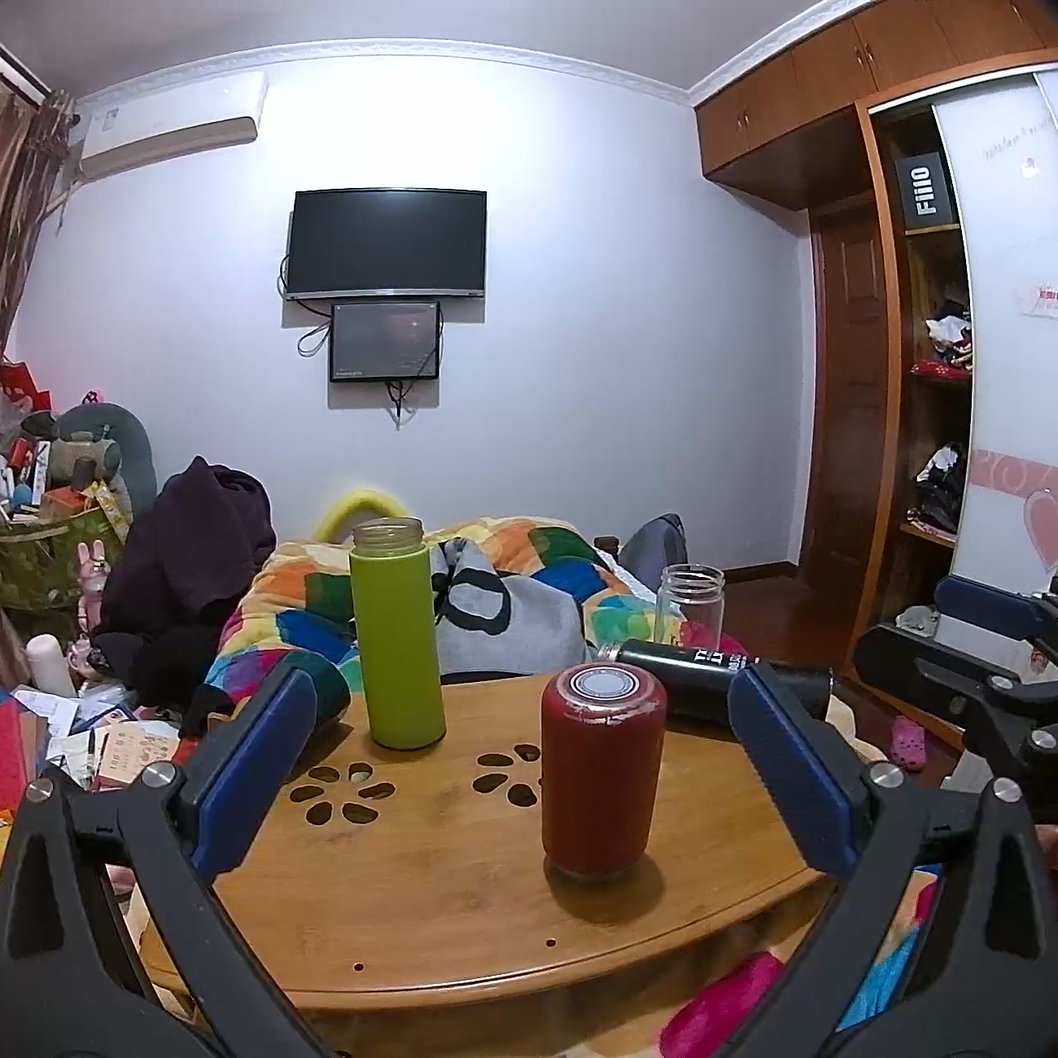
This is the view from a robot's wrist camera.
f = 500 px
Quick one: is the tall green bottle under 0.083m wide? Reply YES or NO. YES.
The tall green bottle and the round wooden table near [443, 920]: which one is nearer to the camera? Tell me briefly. Should be the round wooden table.
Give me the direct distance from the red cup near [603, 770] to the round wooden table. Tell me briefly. roughly 0.129m
